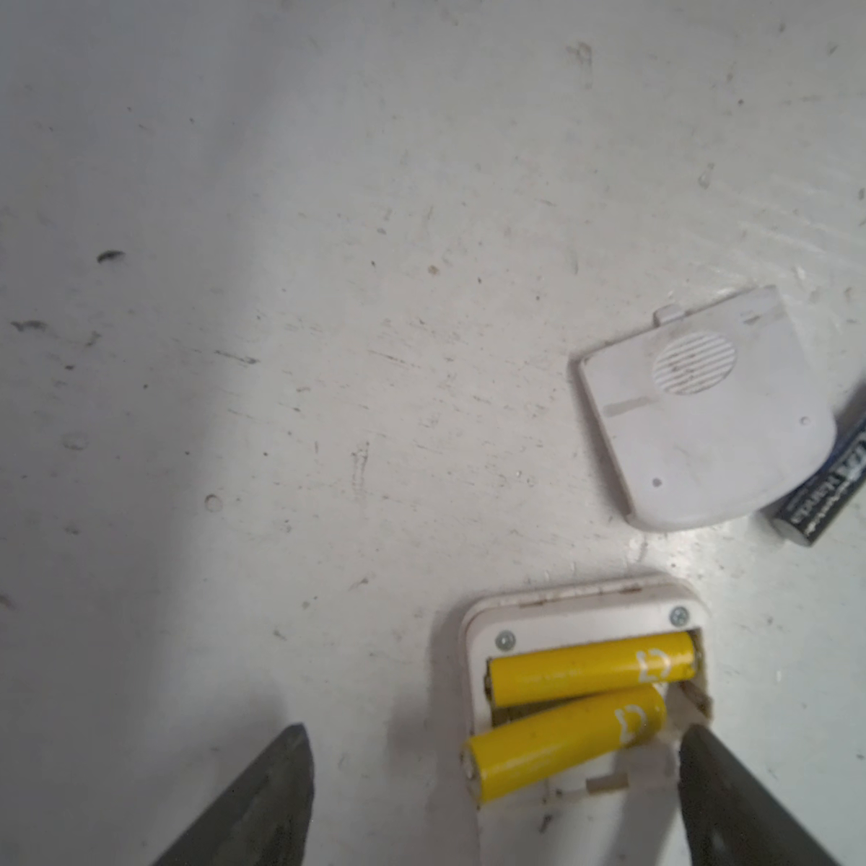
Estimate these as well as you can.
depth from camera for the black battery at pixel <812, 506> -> ~4.2 inches.
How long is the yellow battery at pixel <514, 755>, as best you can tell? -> ~1.6 inches.
